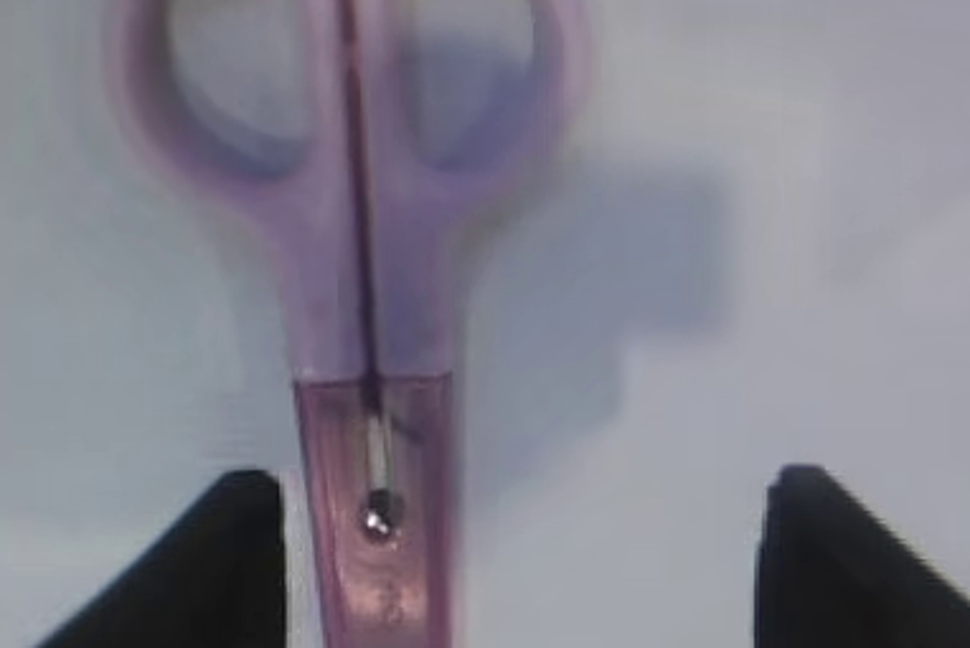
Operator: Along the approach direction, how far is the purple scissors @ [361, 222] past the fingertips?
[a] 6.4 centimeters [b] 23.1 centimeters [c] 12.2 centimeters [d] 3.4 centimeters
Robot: d
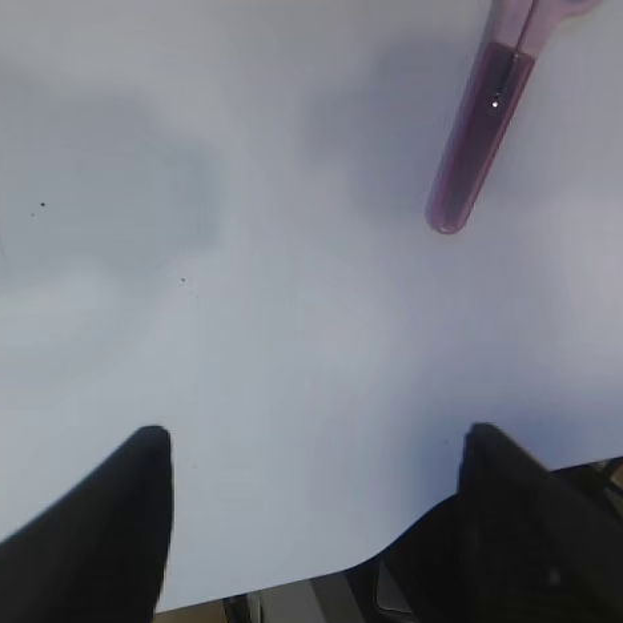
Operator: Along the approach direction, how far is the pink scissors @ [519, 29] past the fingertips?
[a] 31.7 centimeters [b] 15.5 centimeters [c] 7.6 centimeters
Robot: b
